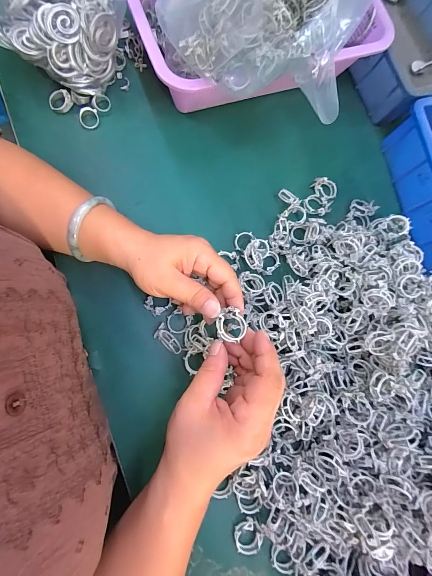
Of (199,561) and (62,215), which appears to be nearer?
(62,215)

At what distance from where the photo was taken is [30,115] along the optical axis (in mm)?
323

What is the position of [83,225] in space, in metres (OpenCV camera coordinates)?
(-0.127, -0.060, 0.267)

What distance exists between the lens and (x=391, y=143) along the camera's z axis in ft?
1.319

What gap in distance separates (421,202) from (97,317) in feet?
1.357

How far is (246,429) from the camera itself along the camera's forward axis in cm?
20.9

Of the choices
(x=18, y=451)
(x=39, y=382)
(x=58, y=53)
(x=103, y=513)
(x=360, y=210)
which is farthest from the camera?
(x=360, y=210)

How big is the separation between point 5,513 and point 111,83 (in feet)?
1.417

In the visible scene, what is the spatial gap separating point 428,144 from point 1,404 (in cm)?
48.2

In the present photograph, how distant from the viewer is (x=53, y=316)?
0.715 ft

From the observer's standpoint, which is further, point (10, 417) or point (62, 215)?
point (62, 215)

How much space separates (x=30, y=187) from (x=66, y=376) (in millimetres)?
178

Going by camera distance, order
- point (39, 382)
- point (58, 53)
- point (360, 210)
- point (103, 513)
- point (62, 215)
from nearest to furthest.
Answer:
point (39, 382)
point (103, 513)
point (62, 215)
point (58, 53)
point (360, 210)

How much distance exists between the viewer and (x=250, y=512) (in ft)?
1.040

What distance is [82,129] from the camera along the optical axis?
34.1 cm

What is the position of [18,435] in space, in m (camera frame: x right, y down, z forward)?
(-0.117, 0.085, 0.172)

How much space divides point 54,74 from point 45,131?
6.5cm

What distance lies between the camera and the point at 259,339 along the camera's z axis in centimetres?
23.8

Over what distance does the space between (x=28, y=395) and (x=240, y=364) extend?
0.161m

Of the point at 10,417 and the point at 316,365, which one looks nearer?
the point at 10,417

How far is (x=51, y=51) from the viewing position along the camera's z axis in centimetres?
29.1

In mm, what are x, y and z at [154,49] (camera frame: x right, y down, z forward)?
(-66, -254, 287)

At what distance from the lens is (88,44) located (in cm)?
29.3
